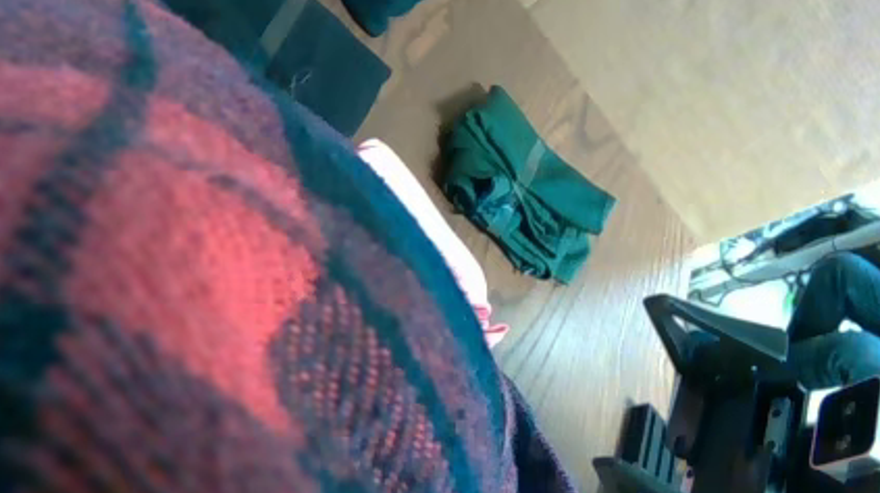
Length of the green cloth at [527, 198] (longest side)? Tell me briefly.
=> Probably 7.1 inches.
